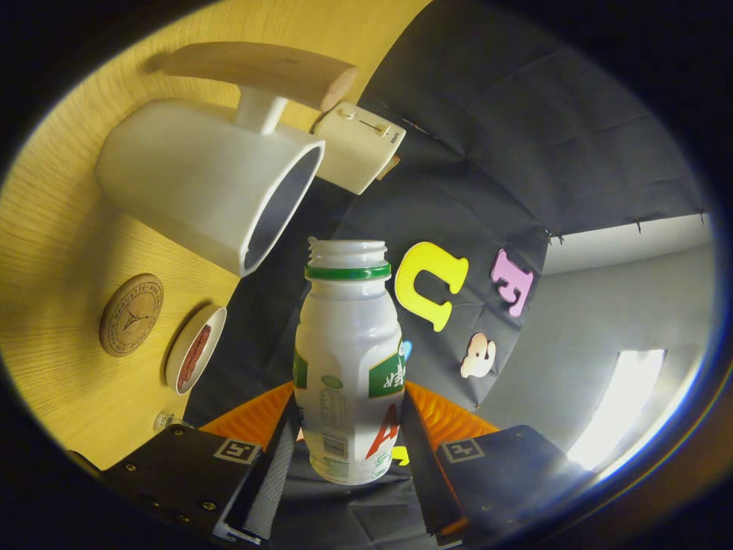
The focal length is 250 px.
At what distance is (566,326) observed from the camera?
1579mm

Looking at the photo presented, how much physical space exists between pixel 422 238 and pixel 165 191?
3.280 ft

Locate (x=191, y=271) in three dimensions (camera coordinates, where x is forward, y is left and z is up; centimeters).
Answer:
(25.9, 21.8, 0.7)

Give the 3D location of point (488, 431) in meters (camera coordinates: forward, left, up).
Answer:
(0.078, -0.055, -0.077)

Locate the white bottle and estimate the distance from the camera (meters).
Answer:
(347, 367), 0.096 meters

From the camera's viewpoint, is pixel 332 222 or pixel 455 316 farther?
pixel 455 316

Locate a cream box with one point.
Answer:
(359, 144)

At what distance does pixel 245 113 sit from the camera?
0.202 ft

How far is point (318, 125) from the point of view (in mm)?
401

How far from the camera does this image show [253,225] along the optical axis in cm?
7.4

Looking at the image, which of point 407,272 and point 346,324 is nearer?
point 346,324

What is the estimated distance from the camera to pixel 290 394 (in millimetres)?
118

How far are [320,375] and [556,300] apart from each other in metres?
2.48

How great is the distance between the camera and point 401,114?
0.92m

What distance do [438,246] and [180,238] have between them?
1041 millimetres

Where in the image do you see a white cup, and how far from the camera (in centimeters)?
(203, 179), 6.6 centimeters

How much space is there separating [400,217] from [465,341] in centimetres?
70.0

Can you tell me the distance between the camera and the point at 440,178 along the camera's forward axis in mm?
1082

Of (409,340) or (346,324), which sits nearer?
(346,324)

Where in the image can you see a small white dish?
(195, 348)

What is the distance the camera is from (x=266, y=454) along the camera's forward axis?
0.06 meters

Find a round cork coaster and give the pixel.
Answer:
(131, 315)
